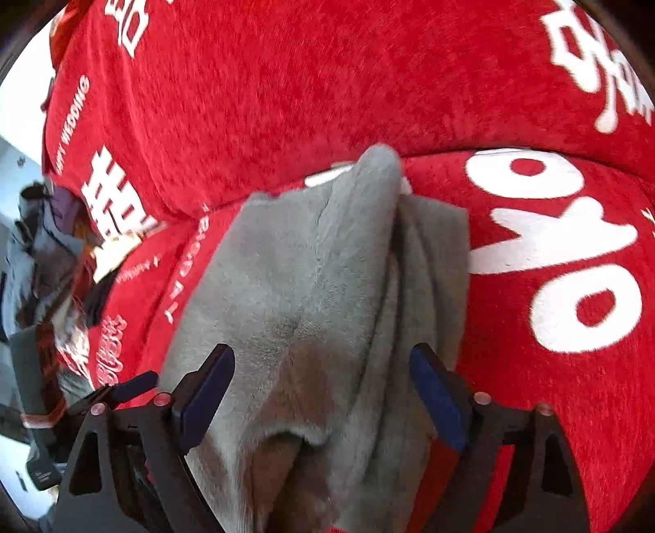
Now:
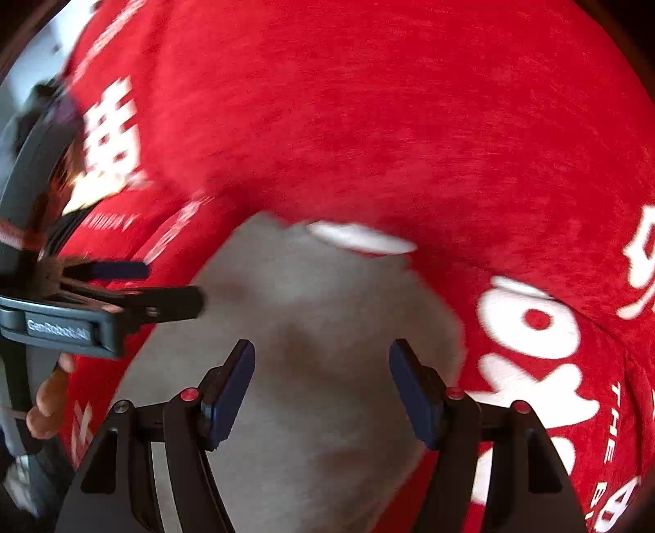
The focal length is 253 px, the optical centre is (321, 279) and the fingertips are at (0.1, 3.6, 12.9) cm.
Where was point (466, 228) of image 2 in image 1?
[411, 115]
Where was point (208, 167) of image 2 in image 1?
[204, 178]
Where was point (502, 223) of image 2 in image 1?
[434, 93]
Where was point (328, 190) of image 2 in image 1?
[298, 142]
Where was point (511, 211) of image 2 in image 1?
[433, 80]
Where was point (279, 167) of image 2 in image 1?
[257, 143]
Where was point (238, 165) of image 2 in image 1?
[225, 160]
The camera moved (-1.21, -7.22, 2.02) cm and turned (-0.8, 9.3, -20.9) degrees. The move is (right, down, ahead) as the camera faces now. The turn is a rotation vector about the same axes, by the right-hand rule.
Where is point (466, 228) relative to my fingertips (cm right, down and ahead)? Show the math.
Match in image 1: (411, 115)
Lens distortion: too large to triangulate
Depth by eye ≈ 16.1 cm
Right of the camera ≈ 10.6 cm
Down from the camera ≈ -3.7 cm
From the fingertips = (right, down, depth) - fingertips = (10.6, -3.7, 16.1) - (0.1, 3.6, 12.9) = (10.5, -7.3, 3.2) cm
Would closing now pinch that exact spot? no
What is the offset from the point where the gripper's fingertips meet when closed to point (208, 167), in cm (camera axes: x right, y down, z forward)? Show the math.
Match in image 1: (204, 178)
Lens distortion: too large to triangulate
Depth by eye ≈ 24.9 cm
Right of the camera ≈ -13.0 cm
Down from the camera ≈ -12.8 cm
From the fingertips = (right, down, depth) - fingertips = (-13.0, -12.8, 24.9) - (0.1, 3.6, 12.9) = (-13.1, -16.4, 12.0) cm
Would closing now pinch that exact spot? no
